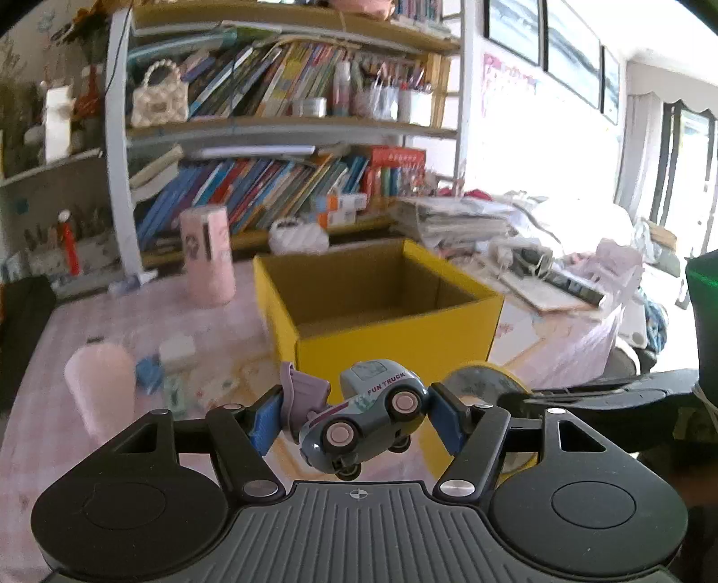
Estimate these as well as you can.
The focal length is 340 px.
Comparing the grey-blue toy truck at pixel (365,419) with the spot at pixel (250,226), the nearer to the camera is the grey-blue toy truck at pixel (365,419).
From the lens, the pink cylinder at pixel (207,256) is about 497 millimeters away.
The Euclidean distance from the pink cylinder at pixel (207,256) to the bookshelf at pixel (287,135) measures 497 millimeters.
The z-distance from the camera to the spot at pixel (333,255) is 474 millimeters.
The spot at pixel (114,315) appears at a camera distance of 492 millimeters.
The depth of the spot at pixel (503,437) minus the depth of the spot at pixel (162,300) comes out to -473 millimeters.
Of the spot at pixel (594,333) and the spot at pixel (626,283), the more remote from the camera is the spot at pixel (626,283).
